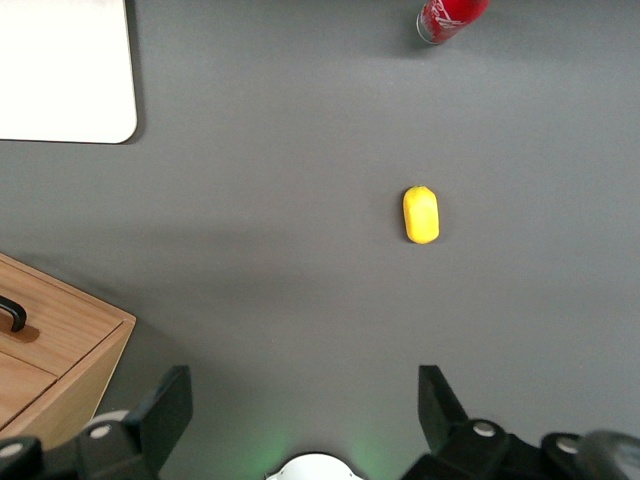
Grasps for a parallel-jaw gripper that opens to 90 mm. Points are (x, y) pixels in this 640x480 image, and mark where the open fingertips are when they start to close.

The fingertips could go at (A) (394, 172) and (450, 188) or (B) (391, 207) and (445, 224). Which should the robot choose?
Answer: B

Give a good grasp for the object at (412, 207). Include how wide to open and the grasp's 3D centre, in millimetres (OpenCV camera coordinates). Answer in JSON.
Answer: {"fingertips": [[396, 216], [439, 209]], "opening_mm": 62, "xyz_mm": [133, -39, 550]}

